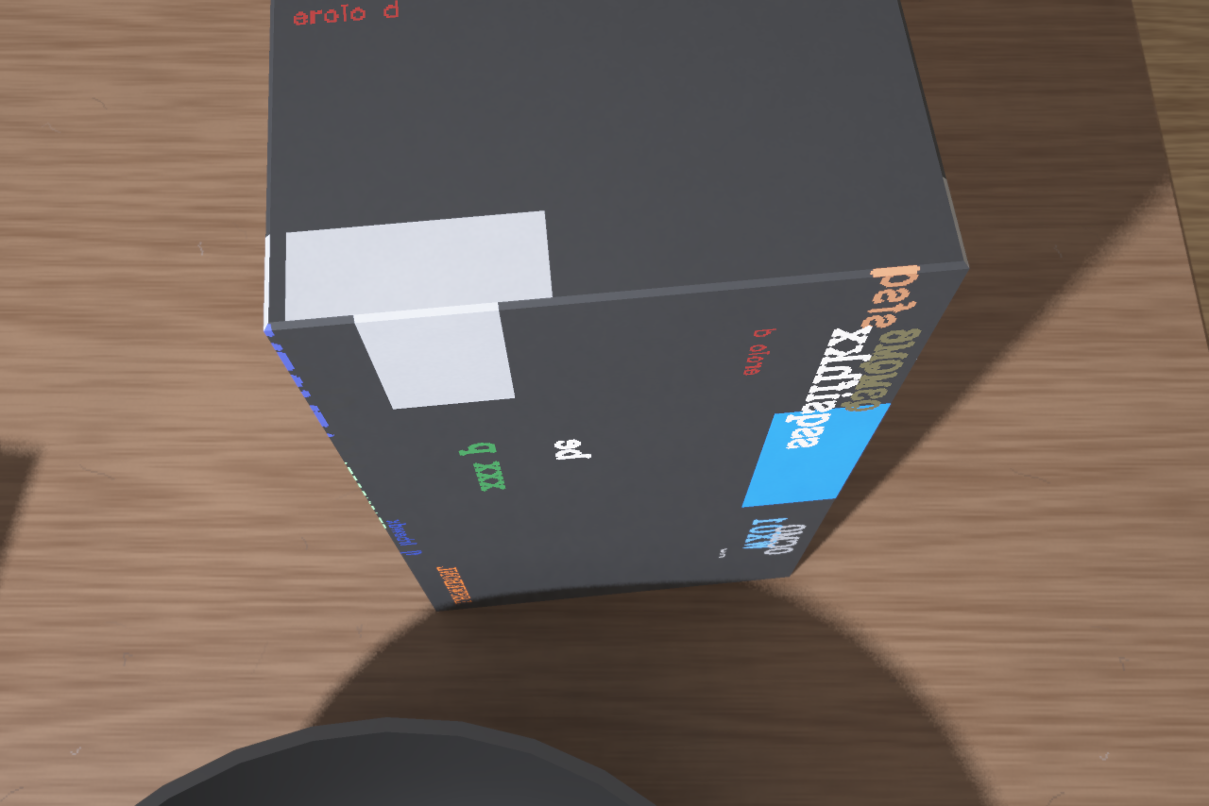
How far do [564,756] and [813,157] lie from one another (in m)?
0.140

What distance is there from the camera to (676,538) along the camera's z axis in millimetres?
260

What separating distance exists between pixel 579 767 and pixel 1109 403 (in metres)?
0.189

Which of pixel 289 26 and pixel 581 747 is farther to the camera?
pixel 581 747

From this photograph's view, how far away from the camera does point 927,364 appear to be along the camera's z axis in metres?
0.330

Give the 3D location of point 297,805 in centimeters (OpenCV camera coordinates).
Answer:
(-6.8, 9.0, 25.4)

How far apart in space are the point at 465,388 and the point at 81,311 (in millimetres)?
214

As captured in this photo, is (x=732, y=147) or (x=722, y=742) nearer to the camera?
(x=732, y=147)

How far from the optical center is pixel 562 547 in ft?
0.845

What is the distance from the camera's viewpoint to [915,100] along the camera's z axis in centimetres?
16.3

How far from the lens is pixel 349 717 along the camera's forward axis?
0.291 metres

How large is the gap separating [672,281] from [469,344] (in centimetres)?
3.0

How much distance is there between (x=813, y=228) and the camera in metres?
0.155

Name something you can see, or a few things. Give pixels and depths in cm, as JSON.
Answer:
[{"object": "box", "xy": [601, 274], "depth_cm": 15.2}]

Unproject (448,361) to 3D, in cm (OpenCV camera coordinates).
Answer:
(-2.2, -0.6, 16.4)

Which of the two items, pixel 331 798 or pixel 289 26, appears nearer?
pixel 289 26

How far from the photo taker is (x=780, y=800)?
0.283 meters

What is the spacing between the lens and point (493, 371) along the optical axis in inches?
6.62
